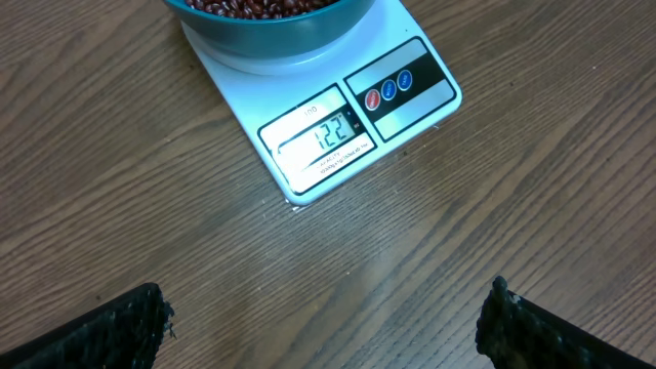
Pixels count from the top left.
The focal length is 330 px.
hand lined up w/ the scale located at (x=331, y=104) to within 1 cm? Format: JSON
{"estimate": false}
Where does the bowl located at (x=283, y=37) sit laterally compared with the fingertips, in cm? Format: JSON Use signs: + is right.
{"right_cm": -2.4}
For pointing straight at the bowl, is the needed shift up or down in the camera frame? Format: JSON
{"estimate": "up"}
